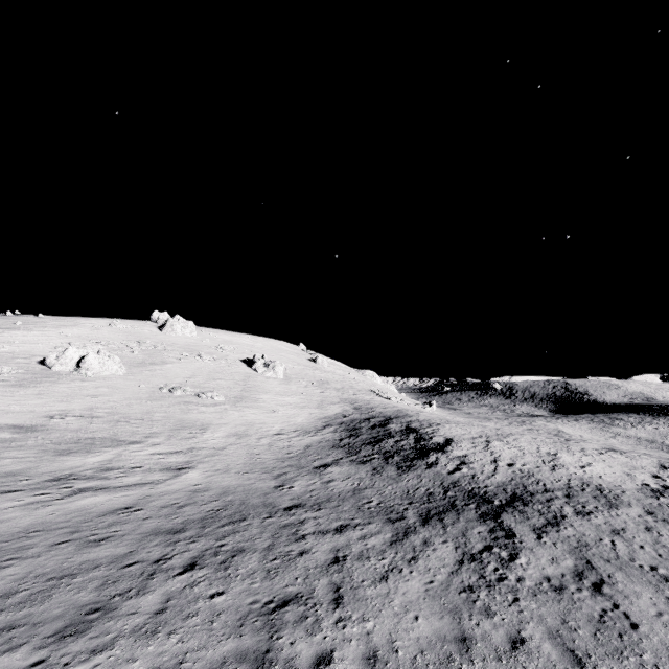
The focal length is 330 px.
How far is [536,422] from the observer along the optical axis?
61625mm

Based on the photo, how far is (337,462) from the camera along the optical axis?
21.3 metres

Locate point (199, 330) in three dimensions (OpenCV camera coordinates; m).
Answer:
(-28.96, -0.78, 71.56)

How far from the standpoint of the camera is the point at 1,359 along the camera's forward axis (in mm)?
35281

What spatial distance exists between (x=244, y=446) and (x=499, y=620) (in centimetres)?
2016

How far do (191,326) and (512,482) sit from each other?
63434 mm

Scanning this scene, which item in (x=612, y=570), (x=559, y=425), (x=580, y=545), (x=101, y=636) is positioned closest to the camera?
(x=101, y=636)

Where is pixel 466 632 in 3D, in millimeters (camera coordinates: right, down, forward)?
(2857, 6447, 7227)

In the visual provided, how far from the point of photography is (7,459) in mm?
17562

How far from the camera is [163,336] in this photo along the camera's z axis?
60250 mm

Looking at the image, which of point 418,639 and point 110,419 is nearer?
point 418,639

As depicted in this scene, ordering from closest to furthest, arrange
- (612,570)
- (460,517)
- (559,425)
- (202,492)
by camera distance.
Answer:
(612,570), (460,517), (202,492), (559,425)

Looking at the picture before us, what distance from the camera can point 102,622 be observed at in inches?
284

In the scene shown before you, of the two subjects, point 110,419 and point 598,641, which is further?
point 110,419

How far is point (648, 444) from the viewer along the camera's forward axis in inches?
1981

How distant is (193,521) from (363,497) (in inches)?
283

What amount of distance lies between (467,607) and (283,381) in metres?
47.2

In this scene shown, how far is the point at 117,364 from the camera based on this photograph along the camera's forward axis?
3806 cm

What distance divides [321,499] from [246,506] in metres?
3.29

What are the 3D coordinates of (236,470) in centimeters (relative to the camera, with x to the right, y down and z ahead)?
(-562, 784, 1922)

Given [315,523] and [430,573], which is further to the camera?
[315,523]

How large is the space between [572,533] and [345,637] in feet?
30.7

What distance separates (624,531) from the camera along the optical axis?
11797mm
